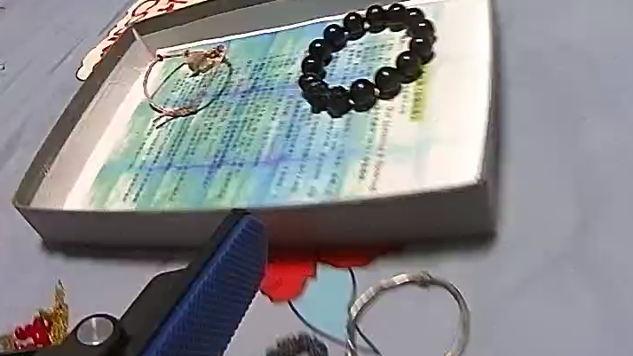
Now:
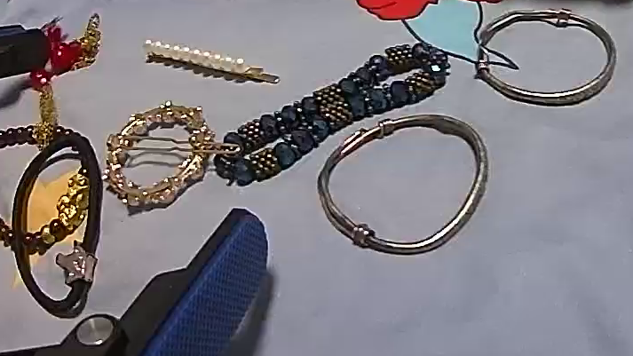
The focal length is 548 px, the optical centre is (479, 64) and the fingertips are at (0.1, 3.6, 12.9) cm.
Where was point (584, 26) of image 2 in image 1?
[443, 286]
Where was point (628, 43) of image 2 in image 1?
[482, 305]
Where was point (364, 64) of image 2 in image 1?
out of view
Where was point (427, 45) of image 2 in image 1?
[310, 329]
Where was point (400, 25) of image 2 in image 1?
[287, 308]
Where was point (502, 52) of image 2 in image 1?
[368, 336]
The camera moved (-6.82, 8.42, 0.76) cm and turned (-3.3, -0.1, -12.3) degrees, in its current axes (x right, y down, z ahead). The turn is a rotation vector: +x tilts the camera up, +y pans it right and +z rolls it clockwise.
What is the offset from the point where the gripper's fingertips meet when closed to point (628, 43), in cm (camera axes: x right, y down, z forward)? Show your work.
In image 1: (482, 305)
Lens distortion: too large to triangulate
Depth by eye ~ 18.6 cm
Right of the camera = (x - centre x) * depth / focal length = (628 - 479) * 18.6 / 548 = 5.1 cm
Down from the camera = (y - centre y) * depth / focal length = (43 - 64) * 18.6 / 548 = -0.7 cm
Offset = (right, down, depth) - fingertips = (5.1, -0.7, 18.6) - (0.1, 3.6, 12.9) = (5.0, -4.3, 5.7) cm
Between the fingers? no
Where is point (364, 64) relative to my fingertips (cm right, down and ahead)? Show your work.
In image 1: out of view, so can't triangulate
Depth by eye ~ 18.1 cm
Right of the camera = (x - centre x) * depth / focal length = (364 - 479) * 18.1 / 548 = -3.8 cm
Down from the camera = (y - centre y) * depth / focal length = (64 - 64) * 18.1 / 548 = 0.0 cm
Offset = (right, down, depth) - fingertips = (-3.8, 0.0, 18.1) - (0.1, 3.6, 12.9) = (-3.9, -3.6, 5.2) cm
Between the fingers? no
